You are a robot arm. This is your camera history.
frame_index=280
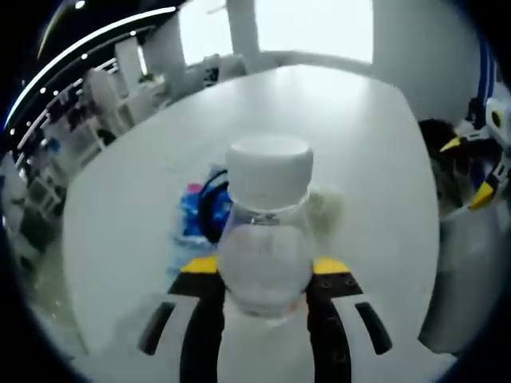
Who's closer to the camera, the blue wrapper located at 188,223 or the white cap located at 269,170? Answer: the white cap
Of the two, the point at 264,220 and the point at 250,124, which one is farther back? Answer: My answer is the point at 250,124.
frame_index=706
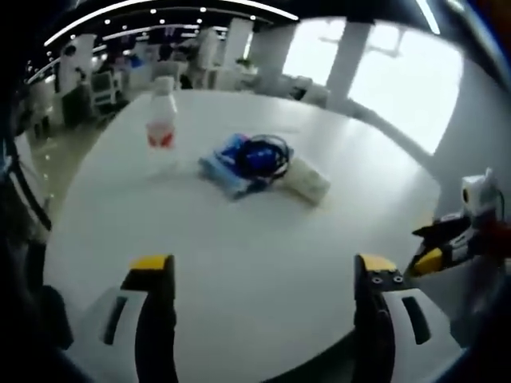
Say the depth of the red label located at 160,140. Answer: Approximately 8.9 inches.
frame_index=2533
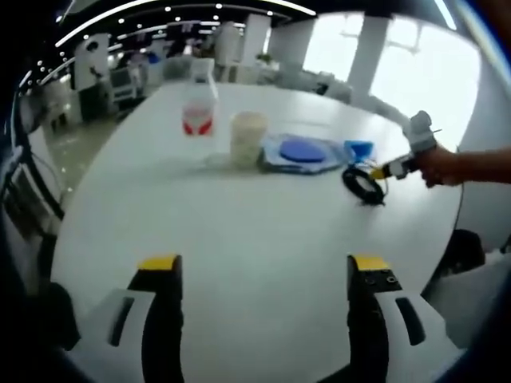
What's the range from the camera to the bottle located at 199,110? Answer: Looks like 8.3 inches.
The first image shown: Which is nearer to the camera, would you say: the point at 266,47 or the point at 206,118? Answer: The point at 206,118 is in front.
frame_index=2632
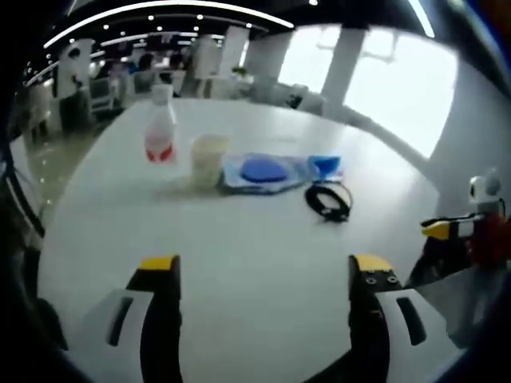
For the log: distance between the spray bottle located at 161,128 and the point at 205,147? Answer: About 3.0 inches, straight-line.
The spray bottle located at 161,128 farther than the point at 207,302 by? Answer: Roughly 2.2 inches farther from the camera.
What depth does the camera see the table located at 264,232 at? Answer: Roughly 9.9 inches.
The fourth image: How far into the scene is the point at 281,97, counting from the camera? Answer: 92.1 inches, roughly.
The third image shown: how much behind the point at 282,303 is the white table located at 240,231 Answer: I'd say 2.2 inches.
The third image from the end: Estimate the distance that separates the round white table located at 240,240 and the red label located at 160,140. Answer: ~7.8 inches
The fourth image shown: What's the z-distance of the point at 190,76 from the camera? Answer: I'd say 74.7 inches.
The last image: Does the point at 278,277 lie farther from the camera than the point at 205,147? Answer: No
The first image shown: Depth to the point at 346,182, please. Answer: 11.7 inches.
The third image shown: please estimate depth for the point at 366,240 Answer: Looks like 8.7 inches.
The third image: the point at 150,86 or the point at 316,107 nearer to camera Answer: The point at 316,107 is closest.
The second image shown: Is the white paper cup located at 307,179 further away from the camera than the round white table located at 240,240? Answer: Yes
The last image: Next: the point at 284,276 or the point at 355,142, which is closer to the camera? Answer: The point at 284,276, it seems.
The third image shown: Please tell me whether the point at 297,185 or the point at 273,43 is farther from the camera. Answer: The point at 273,43 is more distant.
